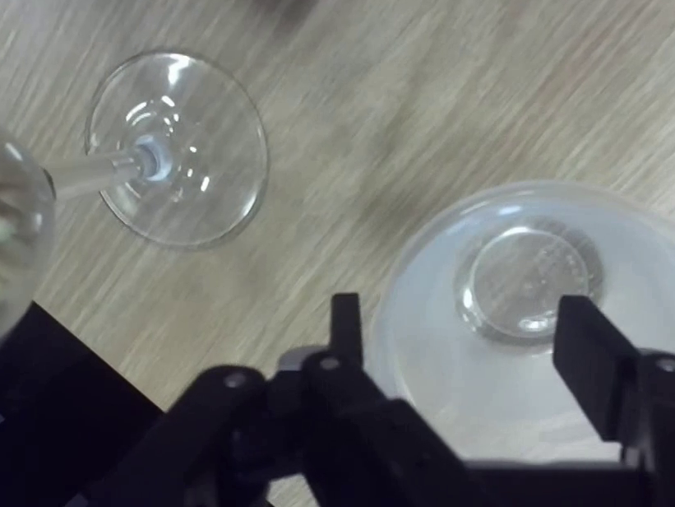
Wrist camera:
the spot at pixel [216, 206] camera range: 24.5 cm
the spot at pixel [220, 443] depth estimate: 10.0 cm
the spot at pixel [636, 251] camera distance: 20.4 cm
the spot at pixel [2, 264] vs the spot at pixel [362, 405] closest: the spot at pixel [362, 405]
